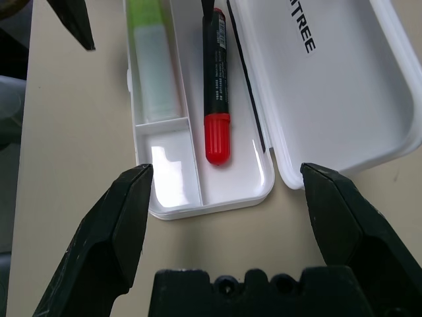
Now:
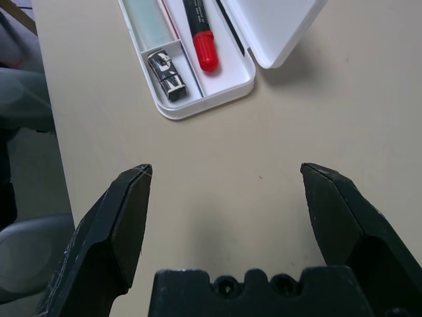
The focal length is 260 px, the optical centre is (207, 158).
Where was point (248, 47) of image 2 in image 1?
[271, 147]
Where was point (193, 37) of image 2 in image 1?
[205, 118]
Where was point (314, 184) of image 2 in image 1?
on the gripper
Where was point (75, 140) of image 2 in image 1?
[36, 224]
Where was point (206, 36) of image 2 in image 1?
[220, 120]
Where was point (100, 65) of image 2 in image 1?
[89, 129]
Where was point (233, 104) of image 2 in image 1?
[239, 213]
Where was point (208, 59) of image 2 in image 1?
[216, 152]
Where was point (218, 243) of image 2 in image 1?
out of view
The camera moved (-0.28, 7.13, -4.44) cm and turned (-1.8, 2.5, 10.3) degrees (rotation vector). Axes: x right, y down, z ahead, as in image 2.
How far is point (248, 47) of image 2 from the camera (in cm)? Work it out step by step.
Same point in image 1: (271, 147)
Lens distortion: small
Corrected for the turn = (271, 147) rotated by (1.8, -2.5, -10.3) degrees = (256, 129)
Shift in y = 129 − 47 = 82 px
Pixels from centre = 129 − 158 = -29 px
Depth = (focal length × move down − pixels from centre × move ahead) ÷ shift = (260 × 7.13 − (-29) × (-4.44)) ÷ 82 = (1853.8 − 128.76) ÷ 82 = 1725.04 ÷ 82 = 21.0 cm
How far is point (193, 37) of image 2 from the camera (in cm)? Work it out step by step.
Same point in image 1: (205, 118)
Lens distortion: small
Corrected for the turn = (205, 118) rotated by (1.8, -2.5, -10.3) degrees = (186, 112)
Shift in y = 112 − 37 = 75 px
Pixels from centre = 112 − 158 = -46 px
Depth = (focal length × move down − pixels from centre × move ahead) ÷ shift = (260 × 7.13 − (-46) × (-4.44)) ÷ 75 = (1853.8 − 204.24) ÷ 75 = 1649.56 ÷ 75 = 22.0 cm
